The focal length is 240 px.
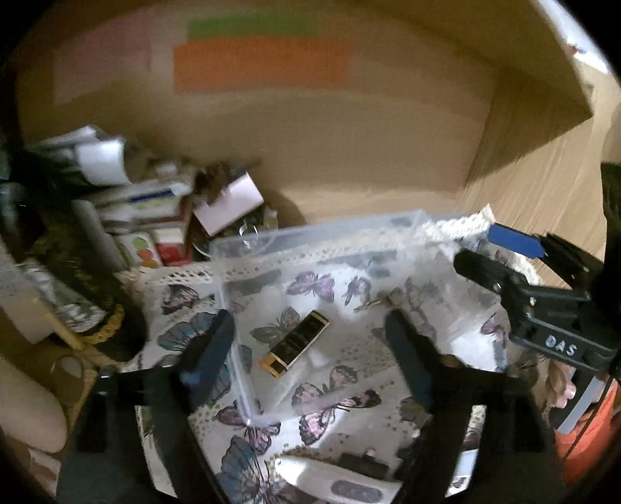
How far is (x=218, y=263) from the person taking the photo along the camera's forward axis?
0.192m

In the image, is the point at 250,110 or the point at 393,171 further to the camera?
the point at 393,171

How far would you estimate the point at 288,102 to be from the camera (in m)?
0.246

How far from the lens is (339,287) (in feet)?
0.920

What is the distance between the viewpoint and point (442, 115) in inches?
12.05

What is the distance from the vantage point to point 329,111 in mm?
268

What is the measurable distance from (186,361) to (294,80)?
0.288 meters

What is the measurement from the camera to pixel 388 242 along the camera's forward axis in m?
0.342

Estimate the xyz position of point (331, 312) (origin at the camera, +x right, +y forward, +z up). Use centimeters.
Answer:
(2.2, 25.3, -6.7)

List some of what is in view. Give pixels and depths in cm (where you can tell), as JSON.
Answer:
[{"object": "butterfly-print cloth", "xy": [334, 411], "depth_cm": 17.4}, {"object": "large cardboard box", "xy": [349, 136], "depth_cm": 30.2}, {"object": "clear plastic bin", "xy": [311, 233]}, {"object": "dark jar", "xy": [78, 279]}]

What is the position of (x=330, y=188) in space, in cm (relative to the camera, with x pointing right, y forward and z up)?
(2.9, 35.3, 9.4)

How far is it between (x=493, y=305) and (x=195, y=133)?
1.530ft

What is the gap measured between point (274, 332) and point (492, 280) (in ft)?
0.644

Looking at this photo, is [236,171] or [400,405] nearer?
[400,405]

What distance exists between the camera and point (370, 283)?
28.9cm

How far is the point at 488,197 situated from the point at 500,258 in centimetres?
12.5

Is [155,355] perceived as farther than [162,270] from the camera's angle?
No

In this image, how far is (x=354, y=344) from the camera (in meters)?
0.225
